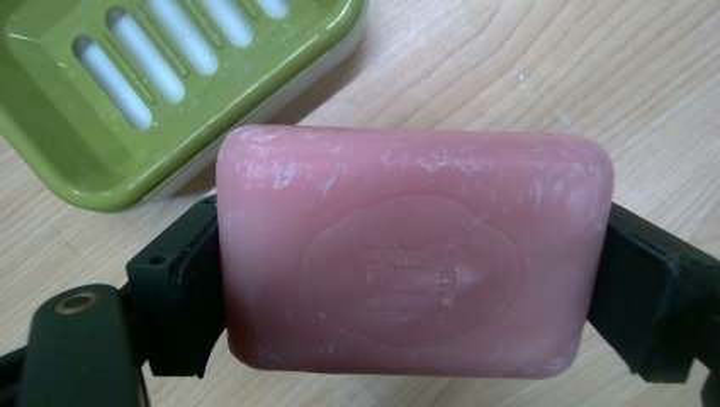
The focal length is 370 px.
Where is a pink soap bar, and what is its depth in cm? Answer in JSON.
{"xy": [415, 251], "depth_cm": 7.2}
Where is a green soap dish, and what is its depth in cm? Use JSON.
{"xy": [128, 94], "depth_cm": 14.5}
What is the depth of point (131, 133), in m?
0.146
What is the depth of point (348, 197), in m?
0.069
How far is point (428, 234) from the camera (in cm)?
7.0
